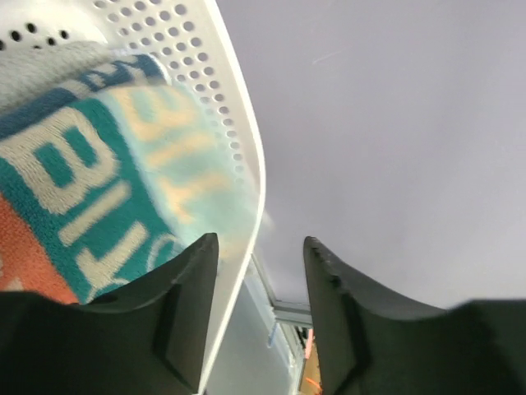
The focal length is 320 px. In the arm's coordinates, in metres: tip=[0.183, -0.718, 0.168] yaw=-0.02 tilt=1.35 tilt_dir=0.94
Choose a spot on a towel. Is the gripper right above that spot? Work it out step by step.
Towel: at (29, 72)
Going straight down, the gripper lands at: (141, 237)
Offset right in the picture ≈ -0.042 m
Offset up in the picture ≈ 0.079 m
Picture right, in the arm's axes = (cos(yaw), sin(yaw)) = (cos(-0.02), sin(-0.02)) = (1.000, -0.020)
Picture up, in the arm's axes = (-sin(yaw), cos(yaw)) = (0.020, 1.000)
Move = offset right * picture right + offset up * picture up = -0.042 * (1.000, -0.020) + 0.079 * (0.020, 1.000) = (-0.040, 0.080) m
Target = tip + move = (0.183, -0.718) + (-0.040, 0.080) = (0.143, -0.638) m
Distance to move = sqrt((-0.040)^2 + 0.080^2) = 0.089 m
Lined up (within 0.02 m)? 0.089 >= 0.02, so no
